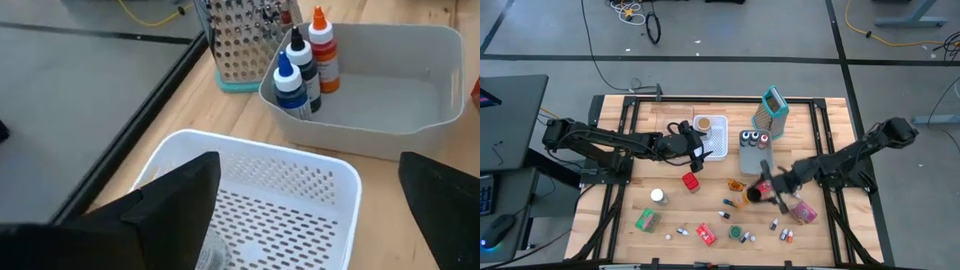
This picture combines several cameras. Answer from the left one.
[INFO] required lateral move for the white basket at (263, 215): Left
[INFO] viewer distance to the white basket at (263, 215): 31 cm
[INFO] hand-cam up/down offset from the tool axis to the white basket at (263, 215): Down: 15 cm
